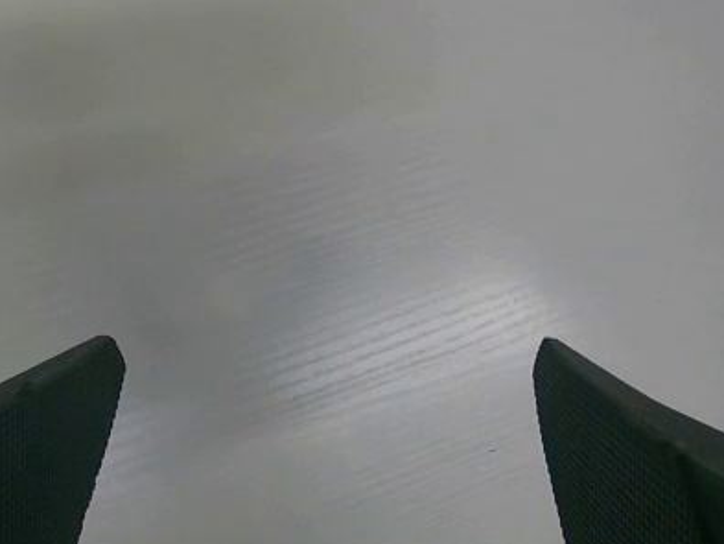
From the lens, the surface at (319, 89) is about 25.3 cm away.
The distance between the camera and the surface at (454, 183) comes out to 28.6 cm.
The distance separating the surface at (560, 185) and the surface at (715, 185) is roughly 10.2 cm.
The distance between the camera and the surface at (560, 185) comes out to 31.2 cm.
The vector from the surface at (319, 89) to the surface at (129, 279) has a length of 9.2 cm.
